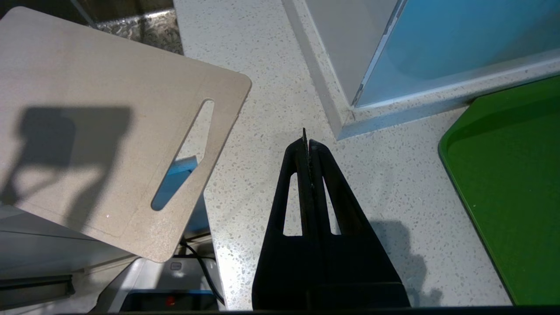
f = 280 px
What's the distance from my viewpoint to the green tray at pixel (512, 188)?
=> approximately 34.7 cm
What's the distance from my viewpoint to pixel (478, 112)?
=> approximately 38.0 cm
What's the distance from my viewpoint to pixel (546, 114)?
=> approximately 39.7 cm
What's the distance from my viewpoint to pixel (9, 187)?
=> approximately 30.7 cm
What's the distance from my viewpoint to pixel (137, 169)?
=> approximately 32.8 cm
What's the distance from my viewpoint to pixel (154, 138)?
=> approximately 34.2 cm
